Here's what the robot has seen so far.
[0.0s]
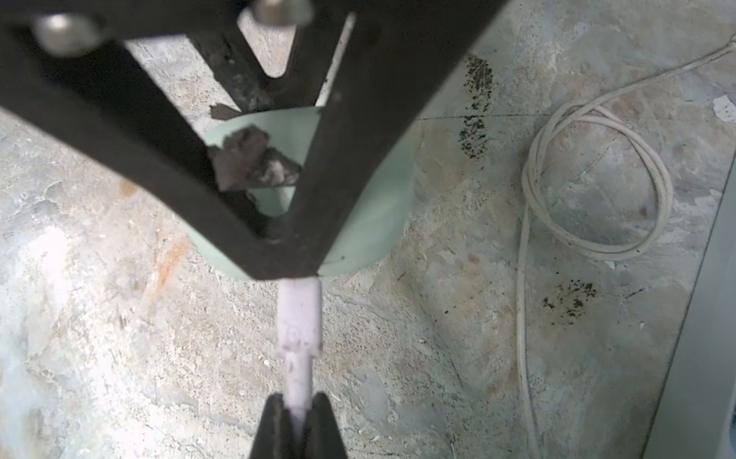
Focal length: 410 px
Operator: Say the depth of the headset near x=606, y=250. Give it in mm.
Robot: Approx. 220 millimetres
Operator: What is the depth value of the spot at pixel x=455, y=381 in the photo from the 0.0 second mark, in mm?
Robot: Approx. 210 millimetres
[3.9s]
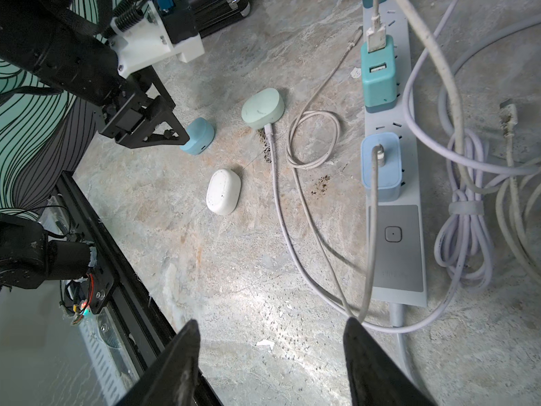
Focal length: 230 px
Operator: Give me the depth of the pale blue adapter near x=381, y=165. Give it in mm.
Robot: Approx. 170 millimetres
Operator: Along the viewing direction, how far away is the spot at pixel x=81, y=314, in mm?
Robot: Approx. 383 millimetres
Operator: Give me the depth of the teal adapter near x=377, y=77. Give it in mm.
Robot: Approx. 188 millimetres
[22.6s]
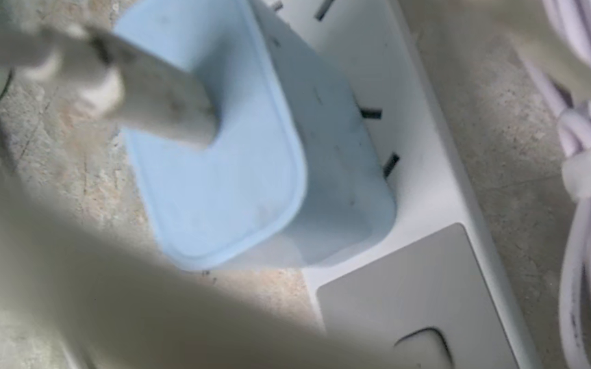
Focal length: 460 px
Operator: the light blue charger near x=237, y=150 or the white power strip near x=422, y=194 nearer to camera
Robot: The light blue charger
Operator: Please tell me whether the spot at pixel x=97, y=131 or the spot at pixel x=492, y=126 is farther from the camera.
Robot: The spot at pixel x=97, y=131
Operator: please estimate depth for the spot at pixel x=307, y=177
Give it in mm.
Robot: Approx. 69 millimetres
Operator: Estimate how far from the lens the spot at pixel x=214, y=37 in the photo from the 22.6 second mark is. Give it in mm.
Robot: Approx. 79 millimetres
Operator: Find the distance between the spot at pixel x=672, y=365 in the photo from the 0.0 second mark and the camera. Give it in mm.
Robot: Approx. 231 millimetres
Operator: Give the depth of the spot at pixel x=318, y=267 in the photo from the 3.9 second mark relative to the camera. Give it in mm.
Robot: Approx. 249 millimetres
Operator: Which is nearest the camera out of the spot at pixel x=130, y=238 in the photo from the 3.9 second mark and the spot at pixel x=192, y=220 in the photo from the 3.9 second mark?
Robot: The spot at pixel x=192, y=220 in the photo from the 3.9 second mark
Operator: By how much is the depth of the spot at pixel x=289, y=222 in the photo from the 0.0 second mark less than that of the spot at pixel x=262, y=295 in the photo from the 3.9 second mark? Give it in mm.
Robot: 196 millimetres
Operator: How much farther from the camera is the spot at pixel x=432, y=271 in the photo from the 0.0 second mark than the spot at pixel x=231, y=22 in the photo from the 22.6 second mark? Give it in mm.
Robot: 136 millimetres
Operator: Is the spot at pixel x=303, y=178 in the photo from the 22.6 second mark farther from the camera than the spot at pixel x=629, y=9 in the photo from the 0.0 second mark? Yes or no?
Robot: No
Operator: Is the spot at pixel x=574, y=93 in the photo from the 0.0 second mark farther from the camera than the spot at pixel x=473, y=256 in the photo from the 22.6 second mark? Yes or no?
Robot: Yes
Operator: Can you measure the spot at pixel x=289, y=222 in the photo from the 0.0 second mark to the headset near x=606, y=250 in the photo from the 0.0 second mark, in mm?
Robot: Approx. 190 millimetres
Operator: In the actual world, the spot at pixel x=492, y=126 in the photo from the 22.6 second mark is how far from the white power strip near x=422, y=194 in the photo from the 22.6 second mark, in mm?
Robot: Approx. 39 millimetres
